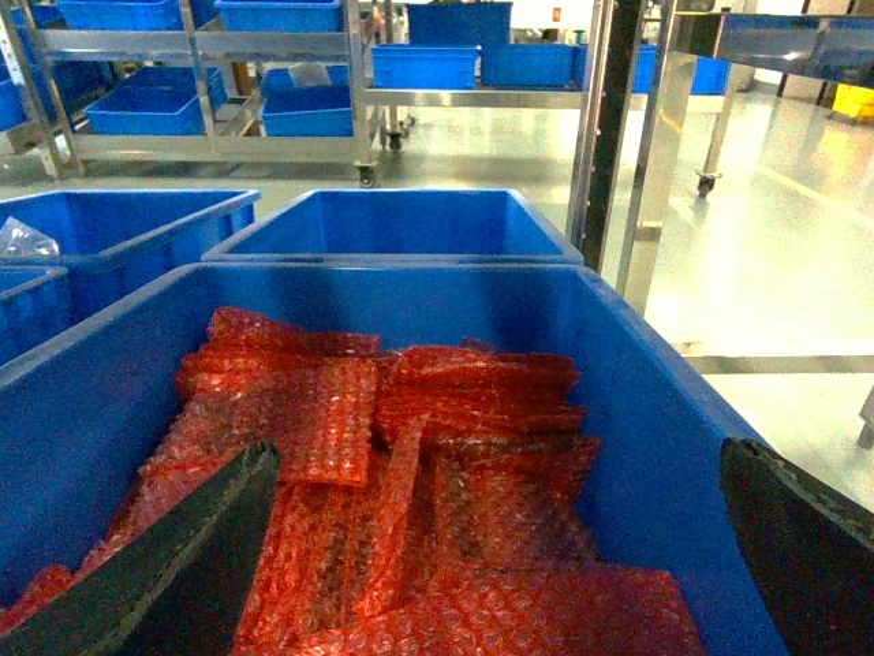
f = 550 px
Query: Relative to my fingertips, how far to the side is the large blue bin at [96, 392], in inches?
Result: left: 9 inches
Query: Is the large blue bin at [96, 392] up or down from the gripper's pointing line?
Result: down
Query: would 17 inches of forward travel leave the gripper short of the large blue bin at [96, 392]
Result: no
